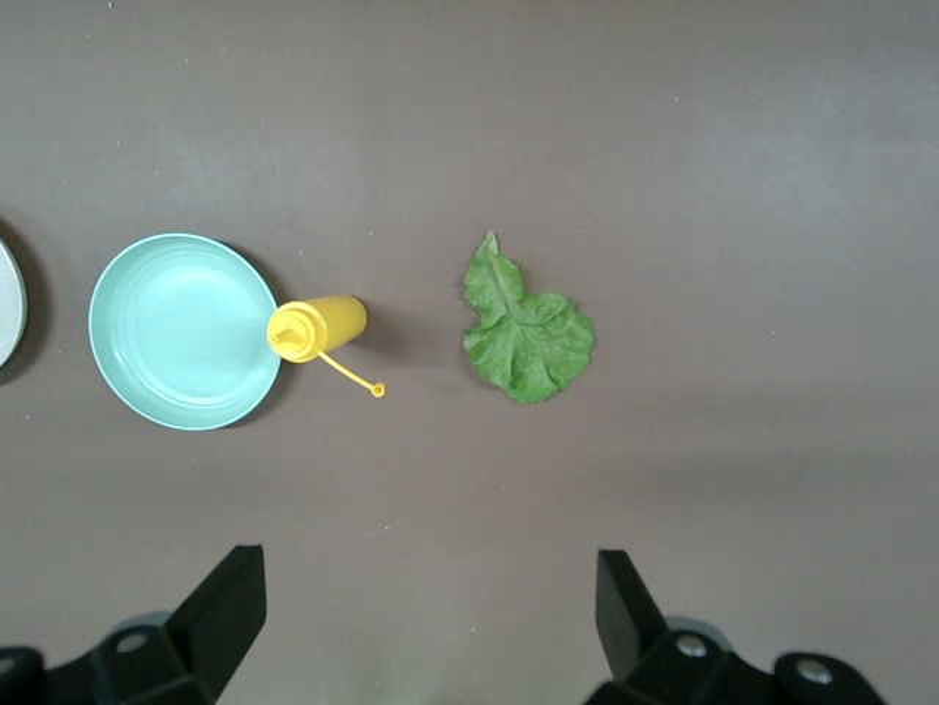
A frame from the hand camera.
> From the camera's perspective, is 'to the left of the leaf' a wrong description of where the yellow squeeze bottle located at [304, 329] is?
No.
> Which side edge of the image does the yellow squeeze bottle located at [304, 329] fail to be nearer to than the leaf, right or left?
Right.
